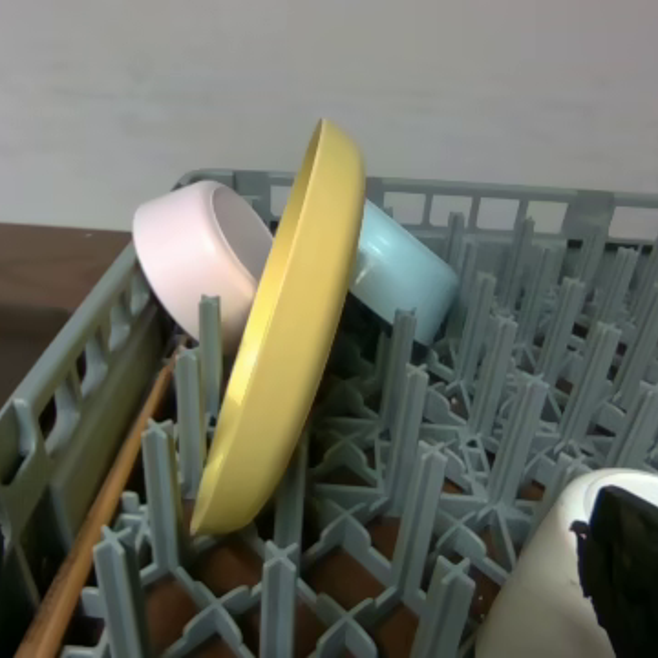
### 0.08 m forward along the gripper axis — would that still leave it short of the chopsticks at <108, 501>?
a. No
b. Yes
b.

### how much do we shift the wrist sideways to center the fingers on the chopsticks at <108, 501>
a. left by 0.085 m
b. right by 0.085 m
a.

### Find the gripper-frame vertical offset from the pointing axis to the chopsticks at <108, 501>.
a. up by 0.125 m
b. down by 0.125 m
b.

